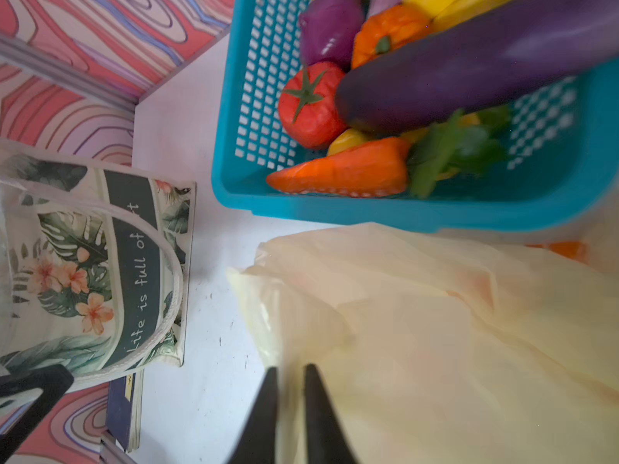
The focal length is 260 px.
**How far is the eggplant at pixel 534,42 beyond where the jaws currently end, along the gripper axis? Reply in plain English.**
In the gripper's forward direction, the gap from the tips to the eggplant at pixel 534,42 measures 6.3 cm.

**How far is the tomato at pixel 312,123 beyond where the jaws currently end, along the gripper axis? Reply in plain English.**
In the gripper's forward direction, the gap from the tips to the tomato at pixel 312,123 measures 20.3 cm.

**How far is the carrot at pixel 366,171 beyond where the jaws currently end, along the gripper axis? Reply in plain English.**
In the gripper's forward direction, the gap from the tips to the carrot at pixel 366,171 measures 11.8 cm.

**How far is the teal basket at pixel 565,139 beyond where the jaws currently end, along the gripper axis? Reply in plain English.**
In the gripper's forward direction, the gap from the tips to the teal basket at pixel 565,139 measures 6.6 cm.

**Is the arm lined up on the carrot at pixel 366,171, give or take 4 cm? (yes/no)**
no

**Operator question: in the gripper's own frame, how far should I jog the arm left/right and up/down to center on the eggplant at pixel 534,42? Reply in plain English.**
The alignment correction needed for the eggplant at pixel 534,42 in the gripper's own frame is 10.0 cm right and 10.4 cm up.

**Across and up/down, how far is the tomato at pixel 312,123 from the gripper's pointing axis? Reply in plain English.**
To line the gripper up with the tomato at pixel 312,123 in its own frame, it should move 2.3 cm right and 6.2 cm up.

